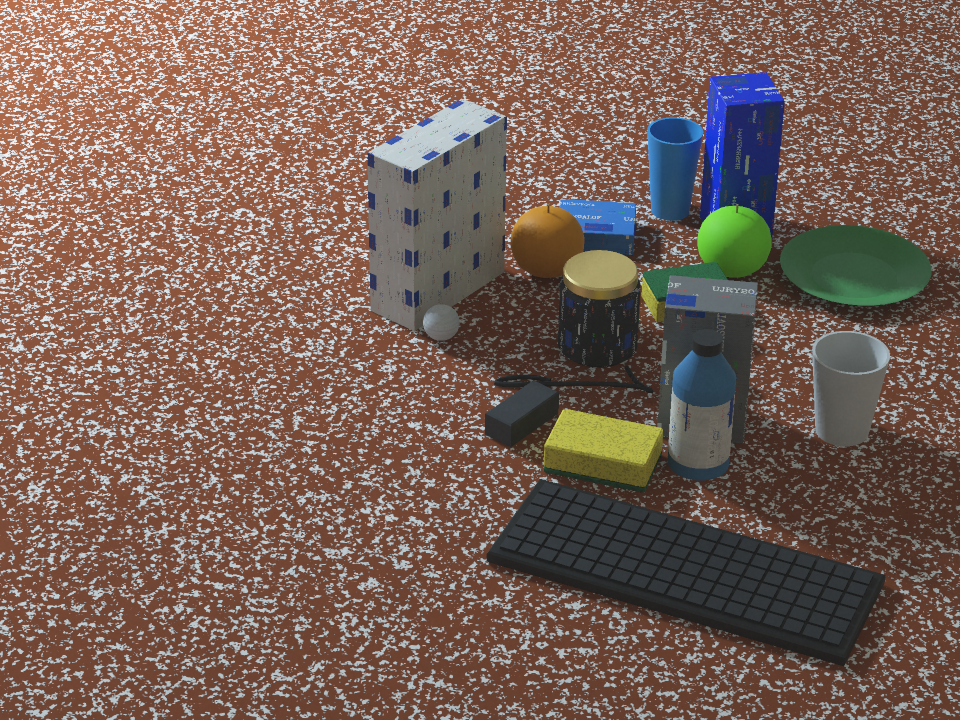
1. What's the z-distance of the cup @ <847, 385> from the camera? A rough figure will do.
About 2.4m
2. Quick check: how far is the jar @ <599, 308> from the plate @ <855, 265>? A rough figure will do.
About 0.4m
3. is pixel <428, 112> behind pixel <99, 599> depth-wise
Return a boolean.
True
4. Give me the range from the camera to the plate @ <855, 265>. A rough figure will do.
About 2.8m
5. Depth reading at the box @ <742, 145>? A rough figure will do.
About 2.7m
